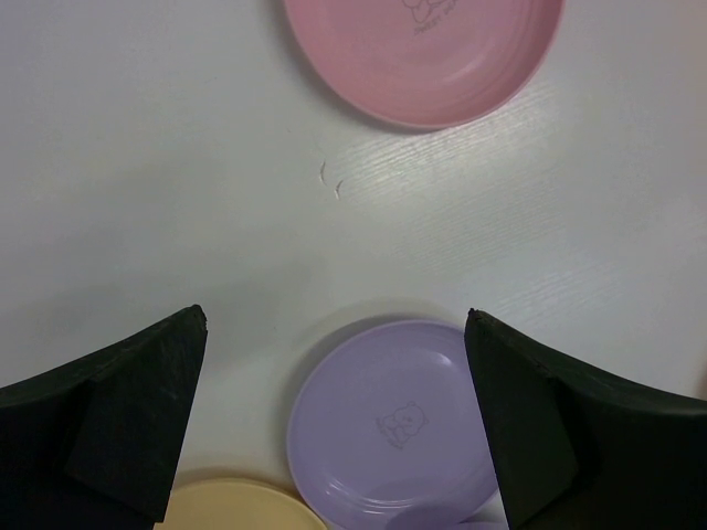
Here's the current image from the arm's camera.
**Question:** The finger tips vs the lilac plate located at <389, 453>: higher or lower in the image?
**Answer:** Higher

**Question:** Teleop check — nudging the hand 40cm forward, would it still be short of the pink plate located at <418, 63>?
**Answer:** No

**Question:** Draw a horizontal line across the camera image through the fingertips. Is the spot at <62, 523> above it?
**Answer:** No

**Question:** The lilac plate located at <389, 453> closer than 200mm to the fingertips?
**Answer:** No

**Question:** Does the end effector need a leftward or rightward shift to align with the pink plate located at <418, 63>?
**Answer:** Right

